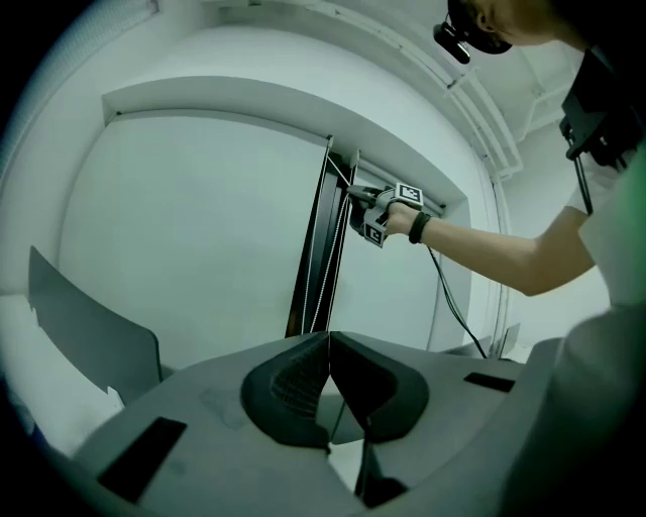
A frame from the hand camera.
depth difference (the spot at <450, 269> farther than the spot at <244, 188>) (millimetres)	311
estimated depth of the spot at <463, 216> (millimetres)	728
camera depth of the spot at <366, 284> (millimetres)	628
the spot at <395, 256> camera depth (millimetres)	695
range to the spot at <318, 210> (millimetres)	613
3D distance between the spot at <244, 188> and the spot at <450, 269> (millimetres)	1097
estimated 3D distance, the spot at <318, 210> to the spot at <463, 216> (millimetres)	879
